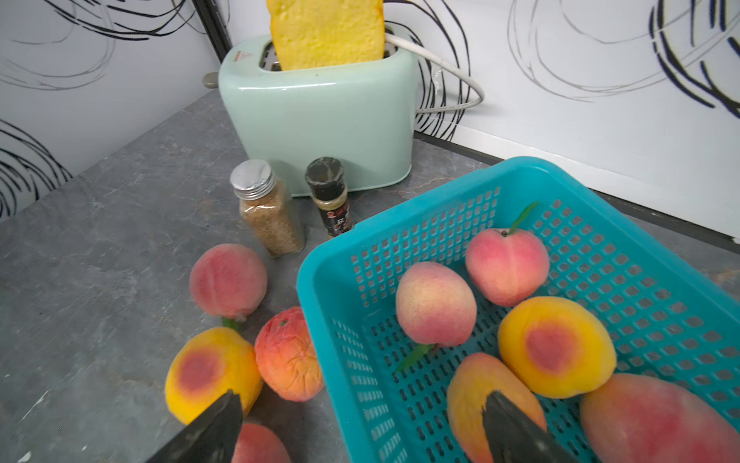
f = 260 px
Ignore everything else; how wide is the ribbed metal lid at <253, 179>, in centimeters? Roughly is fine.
4 centimetres
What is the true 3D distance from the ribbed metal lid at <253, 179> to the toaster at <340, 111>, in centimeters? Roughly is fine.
11 centimetres
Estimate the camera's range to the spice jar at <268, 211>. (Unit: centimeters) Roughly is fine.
27 centimetres
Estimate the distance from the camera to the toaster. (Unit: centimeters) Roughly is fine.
28 centimetres
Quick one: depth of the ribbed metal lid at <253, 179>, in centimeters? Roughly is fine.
26 centimetres
